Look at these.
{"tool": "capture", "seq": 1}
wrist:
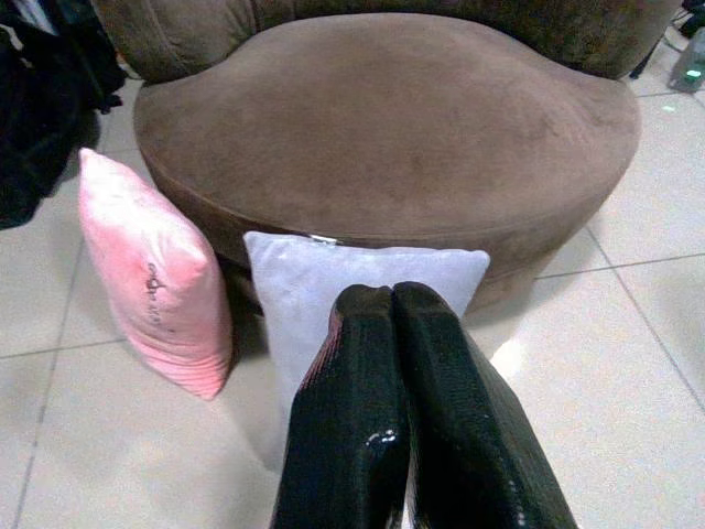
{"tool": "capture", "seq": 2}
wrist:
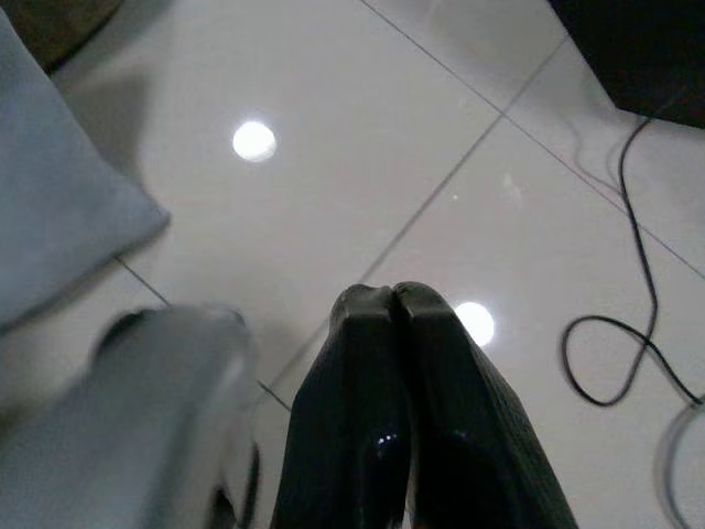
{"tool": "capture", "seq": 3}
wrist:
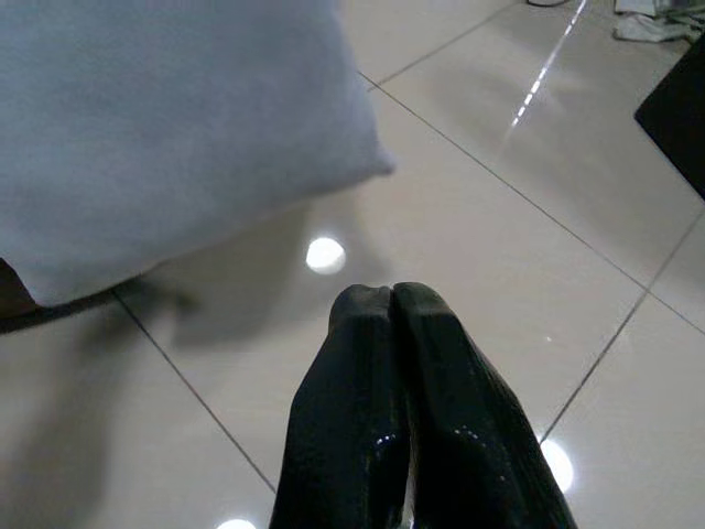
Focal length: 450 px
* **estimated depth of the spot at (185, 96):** 10.4 inches.
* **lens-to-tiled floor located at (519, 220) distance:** 28.4 inches.
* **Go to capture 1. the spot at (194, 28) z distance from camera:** 26.2 inches.
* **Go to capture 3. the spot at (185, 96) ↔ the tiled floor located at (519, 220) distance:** 23.2 inches.
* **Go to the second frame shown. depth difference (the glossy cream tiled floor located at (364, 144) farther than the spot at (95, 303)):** 5.4 inches.
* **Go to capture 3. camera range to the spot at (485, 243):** 27.1 inches.
